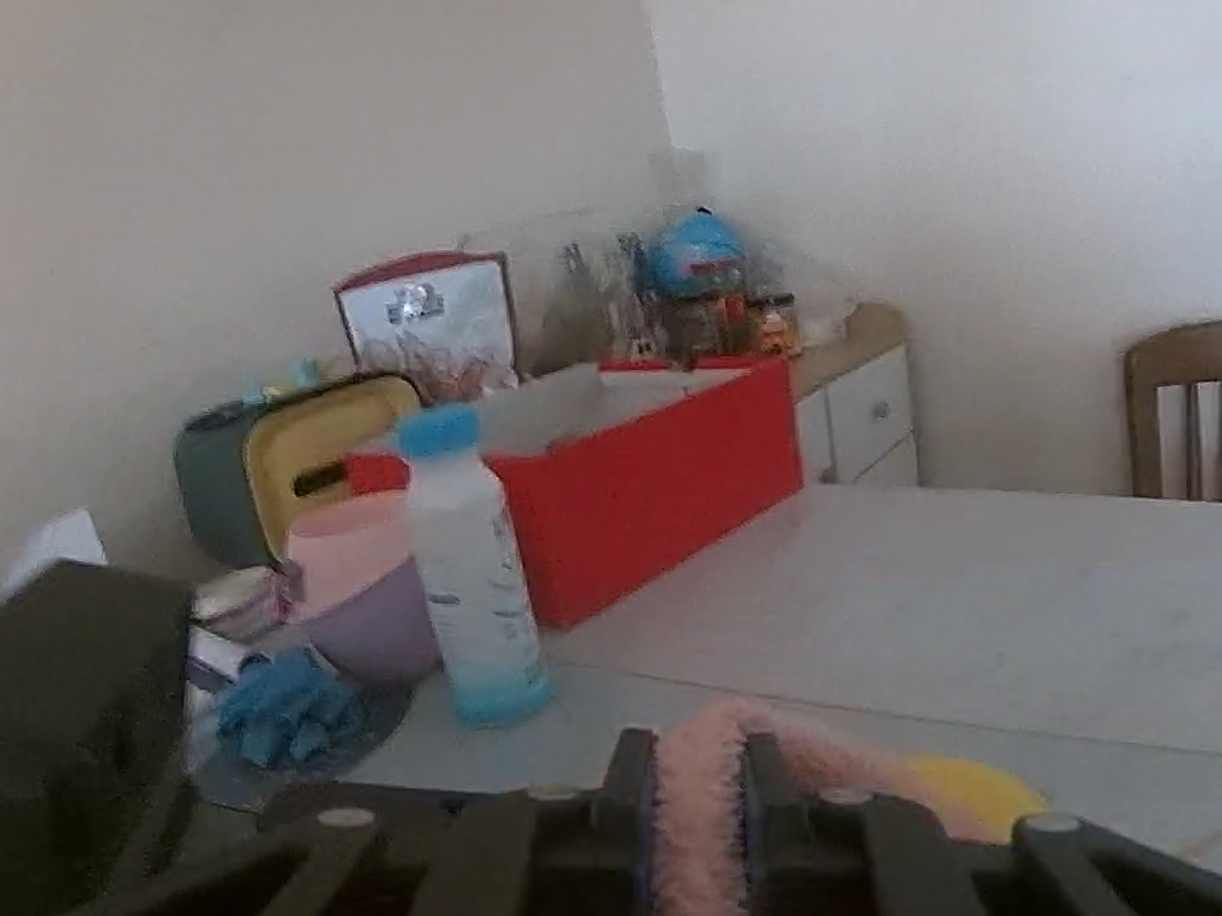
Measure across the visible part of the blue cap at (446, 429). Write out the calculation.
Physical size ≈ 3.9 cm
Edge pixels: (397, 440), (478, 423)
Size in pixels = sqrt((478 - 397)^2 + (440 - 423)^2) = 83 px
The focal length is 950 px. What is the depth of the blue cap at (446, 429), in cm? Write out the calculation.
Distance from the camera = focal length * physical size / size in pixels = 950 * 3.9 / 83 = 44.6 cm
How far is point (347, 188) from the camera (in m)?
0.905
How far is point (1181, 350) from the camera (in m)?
1.046
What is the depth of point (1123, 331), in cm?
114.8
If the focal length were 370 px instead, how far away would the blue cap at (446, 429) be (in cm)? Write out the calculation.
Distance from the camera = focal length * physical size / size in pixels = 370 * 3.9 / 83 = 17.4 cm
